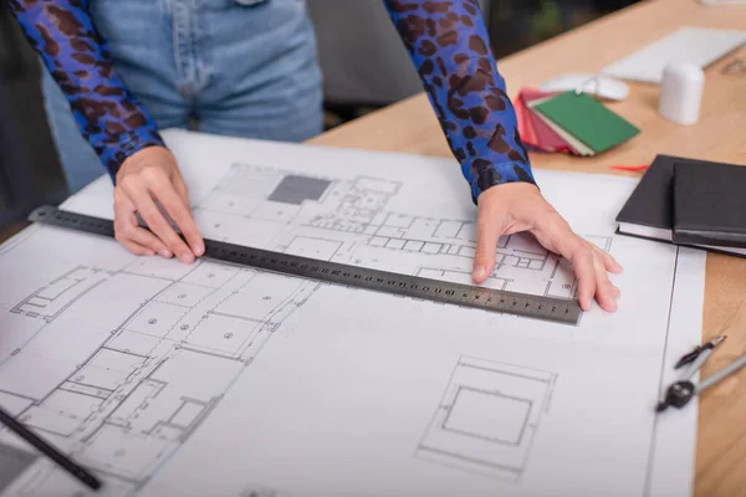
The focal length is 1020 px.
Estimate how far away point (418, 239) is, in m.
0.919
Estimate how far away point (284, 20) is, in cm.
115.3
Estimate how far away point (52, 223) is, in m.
0.977
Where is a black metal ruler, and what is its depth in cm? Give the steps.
Location: (353, 273)
Edges: (29, 218), (581, 314)
Apparent span = √((581 − 29)² + (314 − 218)²) = 560 px
Actual span ≈ 47.0 cm
Distance from the camera = focal length × actual span / apparent span = 1020 × 47.0 / 560 = 85.6 cm
